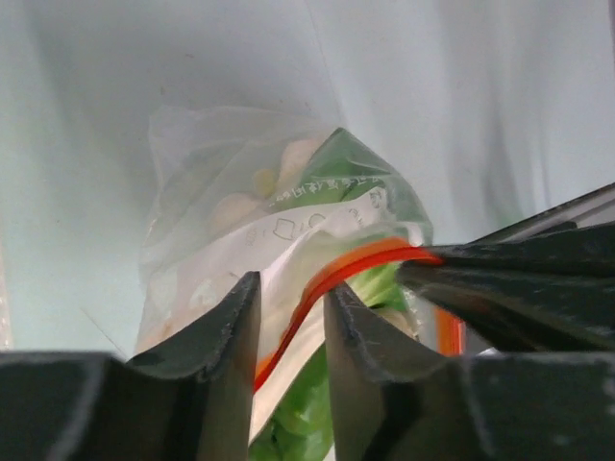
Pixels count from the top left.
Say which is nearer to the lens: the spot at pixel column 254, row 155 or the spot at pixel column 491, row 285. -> spot at pixel column 491, row 285
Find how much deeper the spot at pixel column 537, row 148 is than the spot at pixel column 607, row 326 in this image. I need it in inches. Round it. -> 16
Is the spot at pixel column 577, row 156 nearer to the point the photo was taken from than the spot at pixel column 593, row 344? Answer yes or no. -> No.
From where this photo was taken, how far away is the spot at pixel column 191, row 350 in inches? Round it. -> 3
